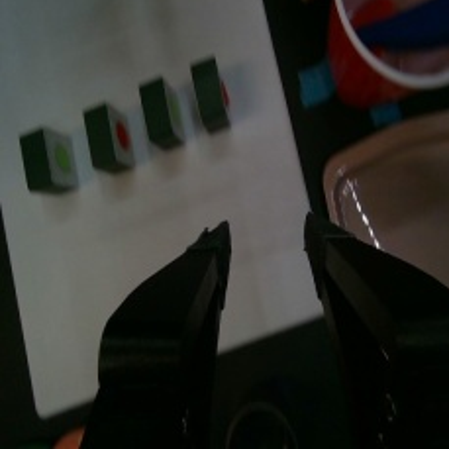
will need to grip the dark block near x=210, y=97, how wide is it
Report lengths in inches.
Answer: 0.9 in.
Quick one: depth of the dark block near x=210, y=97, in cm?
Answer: 24.4 cm.
